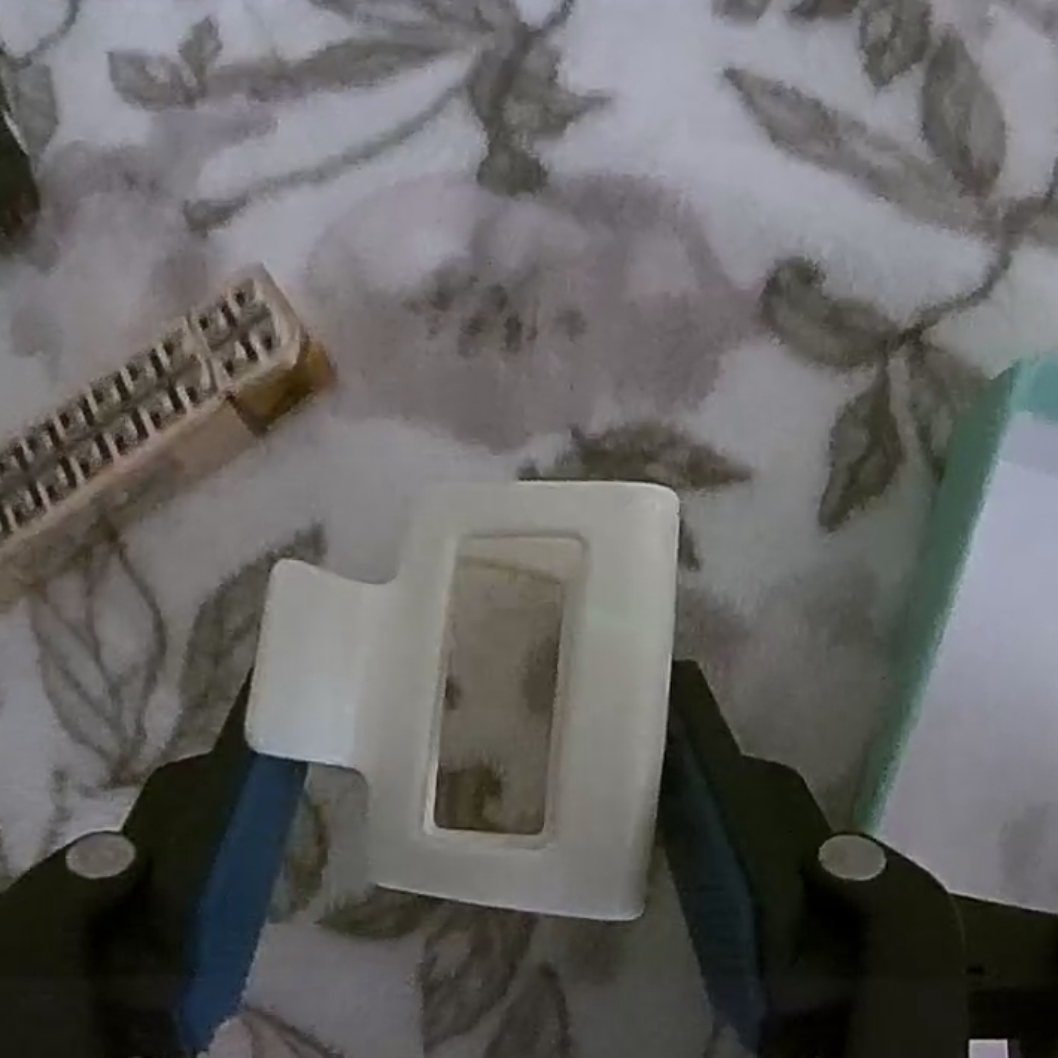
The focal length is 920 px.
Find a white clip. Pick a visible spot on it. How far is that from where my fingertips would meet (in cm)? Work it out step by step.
Where the fingertips would meet: pixel (472, 696), depth ≈ 12.9 cm
White clip: pixel (352, 659), depth ≈ 10.5 cm
Forward = object depth − fingertip depth = 10.5 − 12.9 = -2.4 cm
Right of the fingertips ≈ -1.4 cm
Down from the fingertips ≈ -1.1 cm
Total distance = √(forward² + right² + down²) = √((-2.4)² + (-1.4)² + (-1.1)²) = 3.0 cm
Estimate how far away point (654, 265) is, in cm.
15.6
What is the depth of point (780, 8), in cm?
16.8
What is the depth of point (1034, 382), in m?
0.11
